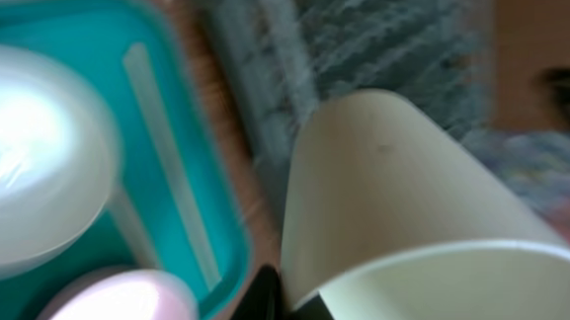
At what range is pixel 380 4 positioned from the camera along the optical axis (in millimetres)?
474

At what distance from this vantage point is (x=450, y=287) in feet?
0.373

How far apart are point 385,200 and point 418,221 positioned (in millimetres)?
10

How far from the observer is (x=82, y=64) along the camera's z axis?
23.3 centimetres

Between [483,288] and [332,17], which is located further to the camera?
[332,17]

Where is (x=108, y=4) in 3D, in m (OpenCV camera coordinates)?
(-0.132, -0.116, 0.238)

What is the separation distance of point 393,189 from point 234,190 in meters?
0.276

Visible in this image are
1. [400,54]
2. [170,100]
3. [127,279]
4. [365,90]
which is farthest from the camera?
[400,54]

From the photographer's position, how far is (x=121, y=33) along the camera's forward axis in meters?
0.249

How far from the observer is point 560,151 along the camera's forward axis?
769mm

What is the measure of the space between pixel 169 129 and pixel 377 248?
253 mm

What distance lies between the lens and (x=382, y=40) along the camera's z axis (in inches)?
19.11

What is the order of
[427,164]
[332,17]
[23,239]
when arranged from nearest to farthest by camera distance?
[427,164]
[23,239]
[332,17]

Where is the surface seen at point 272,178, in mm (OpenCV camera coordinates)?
(-14, 20, 349)

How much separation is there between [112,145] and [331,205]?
21.9 cm

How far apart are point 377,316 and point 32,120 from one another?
0.241 m

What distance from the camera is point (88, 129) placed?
0.764 ft

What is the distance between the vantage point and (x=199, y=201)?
311 mm

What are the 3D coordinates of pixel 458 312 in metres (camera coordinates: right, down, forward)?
(0.061, 0.053, 0.111)

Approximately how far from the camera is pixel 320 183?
3.79 inches

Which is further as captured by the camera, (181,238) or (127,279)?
(181,238)

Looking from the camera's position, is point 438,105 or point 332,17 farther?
point 438,105

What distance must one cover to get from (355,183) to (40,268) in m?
0.249
